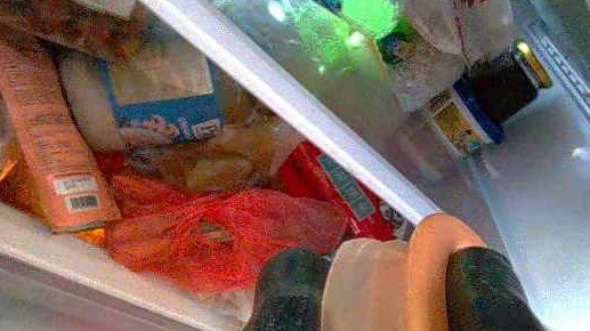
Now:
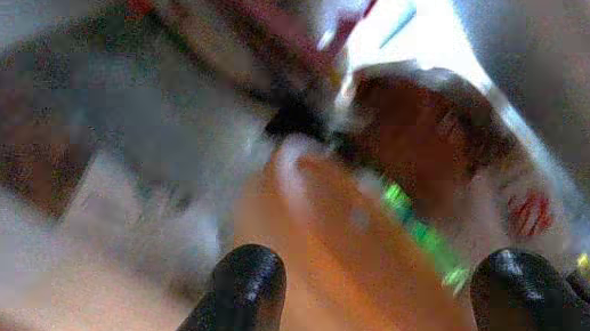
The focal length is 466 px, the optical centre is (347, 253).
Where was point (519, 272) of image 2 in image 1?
on the gripper
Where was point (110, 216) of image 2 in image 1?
out of view
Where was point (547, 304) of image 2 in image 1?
on the gripper
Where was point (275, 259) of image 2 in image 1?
on the gripper
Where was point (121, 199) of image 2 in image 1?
out of view
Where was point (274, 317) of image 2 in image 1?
on the gripper
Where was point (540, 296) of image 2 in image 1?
on the gripper
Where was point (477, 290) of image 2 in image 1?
on the gripper
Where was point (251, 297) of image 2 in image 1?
on the gripper
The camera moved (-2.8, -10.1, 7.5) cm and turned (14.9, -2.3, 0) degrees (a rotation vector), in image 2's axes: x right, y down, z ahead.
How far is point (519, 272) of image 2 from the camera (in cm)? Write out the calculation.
Same point in image 1: it moves with the camera, so can't triangulate
Estimated depth ~ 9.1 cm
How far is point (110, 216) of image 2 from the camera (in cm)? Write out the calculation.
Same point in image 1: out of view, so can't triangulate
Estimated depth ~ 19.6 cm
